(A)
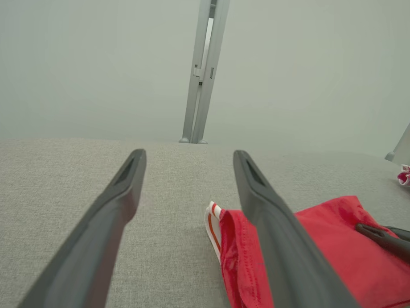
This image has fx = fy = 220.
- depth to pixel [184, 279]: 21.8 cm
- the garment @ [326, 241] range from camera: 26.1 cm
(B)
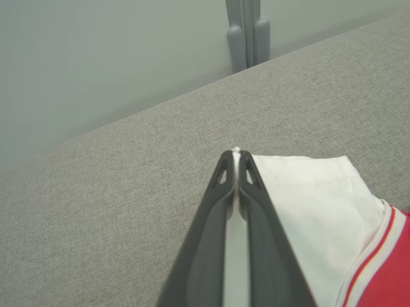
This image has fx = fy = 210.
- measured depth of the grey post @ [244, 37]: 51.6 cm
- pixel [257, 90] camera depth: 24.3 cm
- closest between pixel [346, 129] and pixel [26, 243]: pixel [346, 129]
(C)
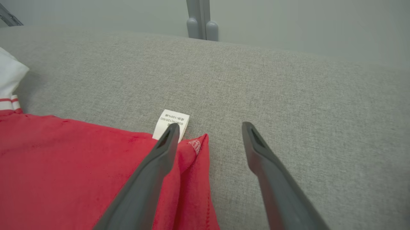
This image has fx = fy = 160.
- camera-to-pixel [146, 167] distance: 7.2 cm
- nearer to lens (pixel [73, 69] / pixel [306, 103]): pixel [306, 103]
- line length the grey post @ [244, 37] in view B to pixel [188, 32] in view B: 15.0 cm
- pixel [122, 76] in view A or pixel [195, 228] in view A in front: pixel [195, 228] in view A
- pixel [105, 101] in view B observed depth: 57.2 cm
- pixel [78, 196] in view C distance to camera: 12.6 cm
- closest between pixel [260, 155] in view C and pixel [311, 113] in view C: pixel [260, 155] in view C
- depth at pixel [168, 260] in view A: 23.1 cm
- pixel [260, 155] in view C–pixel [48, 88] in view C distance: 27.9 cm
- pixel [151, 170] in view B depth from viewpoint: 22.1 cm
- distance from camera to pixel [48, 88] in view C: 20.8 cm
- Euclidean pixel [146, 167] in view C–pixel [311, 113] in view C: 17.3 cm
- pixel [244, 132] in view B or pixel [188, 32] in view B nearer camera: pixel [244, 132] in view B
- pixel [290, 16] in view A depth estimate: 68.5 cm
